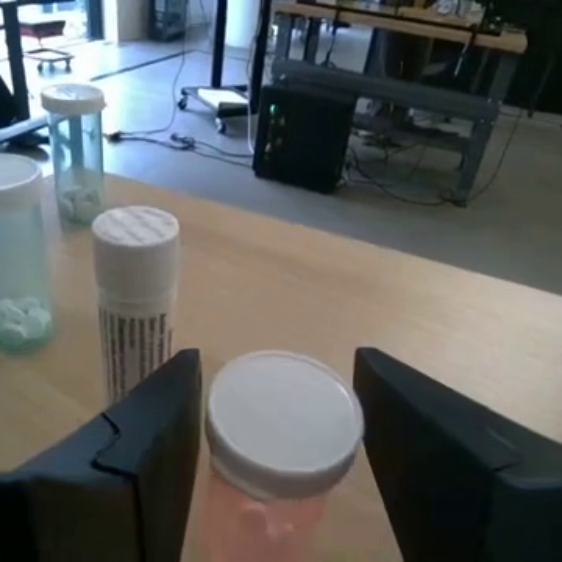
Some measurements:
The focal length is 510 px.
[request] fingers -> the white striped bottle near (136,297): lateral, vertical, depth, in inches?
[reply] 1.3 left / 0.6 up / 0.2 forward
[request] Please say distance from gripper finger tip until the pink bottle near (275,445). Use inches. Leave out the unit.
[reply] 1.3
